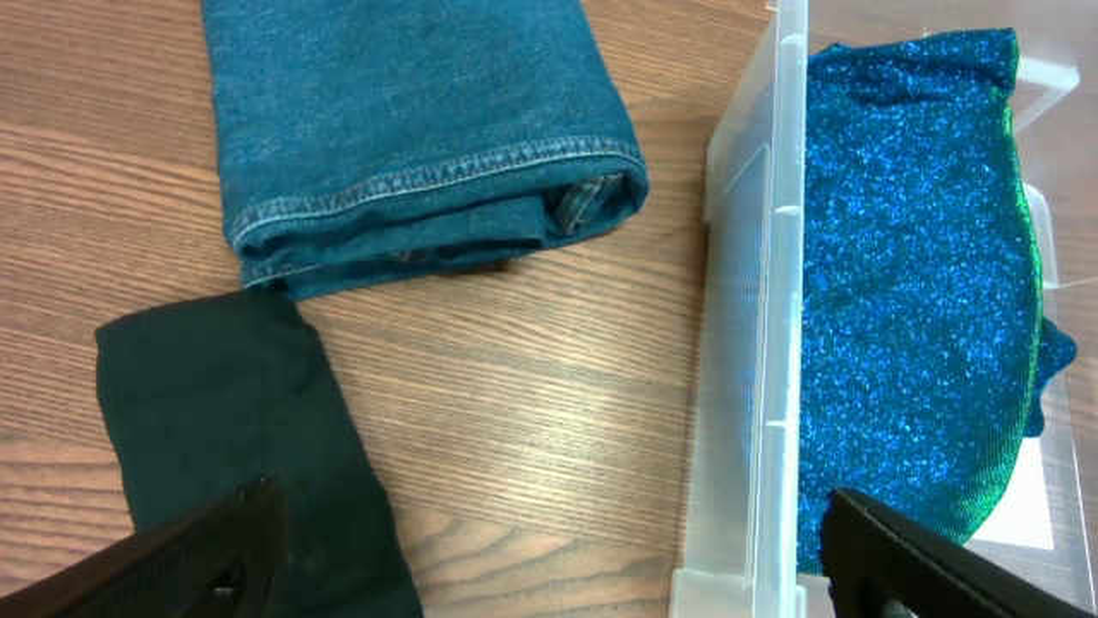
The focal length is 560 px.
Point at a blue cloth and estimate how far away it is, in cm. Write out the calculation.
Pixel: (429, 153)
Edge pixels: (218, 152), (624, 113)
Span in pixels = sqrt((624 - 218)**2 + (152 - 113)**2) = 408 px
Real span ~ 20.2 cm
Depth = focal length * real span / span in pixels = 560 * 20.2 / 408 = 27.7 cm
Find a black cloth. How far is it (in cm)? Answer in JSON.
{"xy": [223, 405], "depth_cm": 25.6}
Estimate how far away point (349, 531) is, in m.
0.252
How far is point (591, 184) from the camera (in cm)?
28.1
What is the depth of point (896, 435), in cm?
24.7
